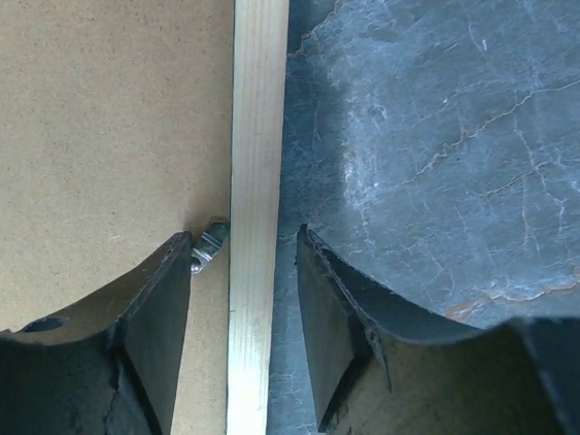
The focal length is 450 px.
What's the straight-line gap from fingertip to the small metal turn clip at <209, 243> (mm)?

12

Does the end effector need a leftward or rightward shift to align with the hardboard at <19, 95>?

left

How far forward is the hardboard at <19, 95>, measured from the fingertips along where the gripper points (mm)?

31

